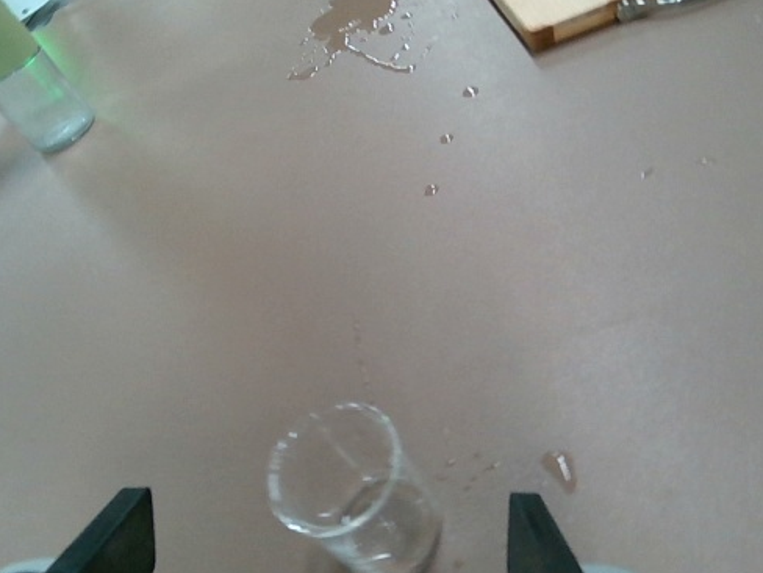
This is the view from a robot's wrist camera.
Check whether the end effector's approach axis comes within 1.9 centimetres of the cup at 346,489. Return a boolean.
False
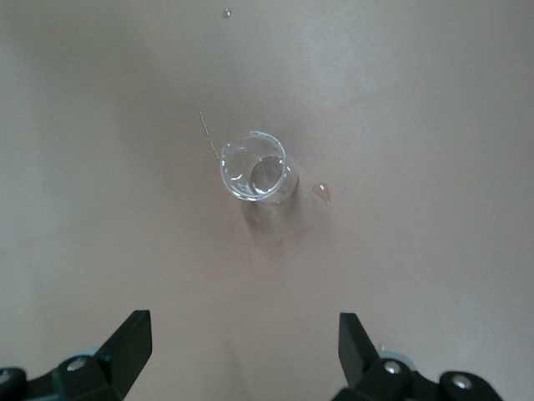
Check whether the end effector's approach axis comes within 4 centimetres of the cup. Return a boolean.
False
